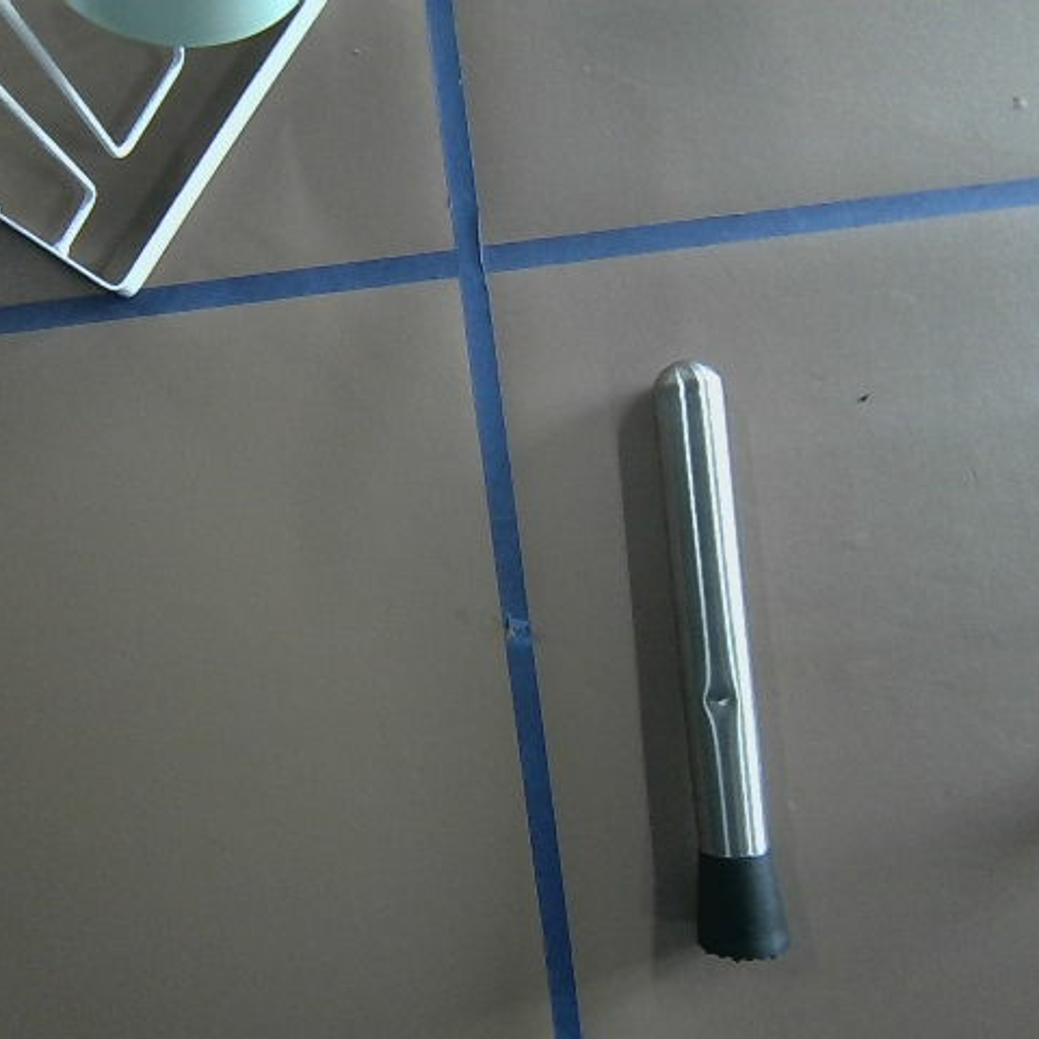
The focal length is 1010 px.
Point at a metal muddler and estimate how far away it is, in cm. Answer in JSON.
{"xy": [741, 925], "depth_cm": 35.0}
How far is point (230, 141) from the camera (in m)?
0.36
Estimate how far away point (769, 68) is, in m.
0.36
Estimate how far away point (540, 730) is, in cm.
36.7
